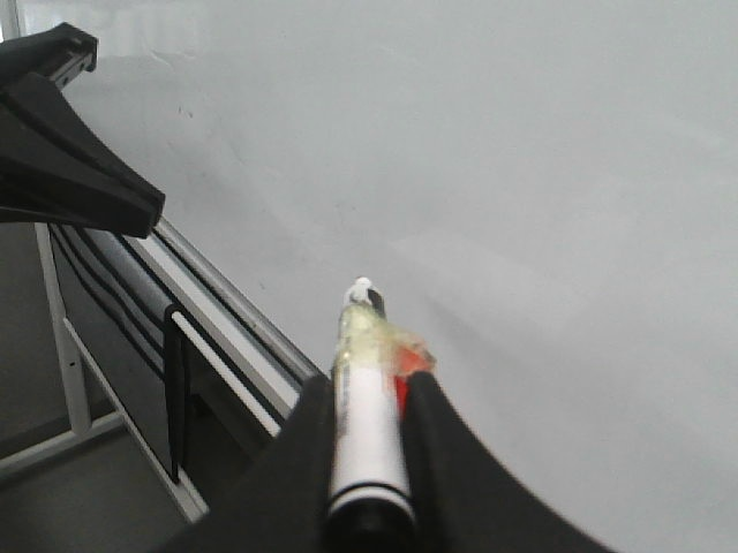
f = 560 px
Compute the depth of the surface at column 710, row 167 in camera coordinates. ~18.2 cm
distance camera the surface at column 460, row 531 ~6.4 cm
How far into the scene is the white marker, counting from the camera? ~10.5 cm
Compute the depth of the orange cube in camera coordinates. I don't see any orange cube in this image.
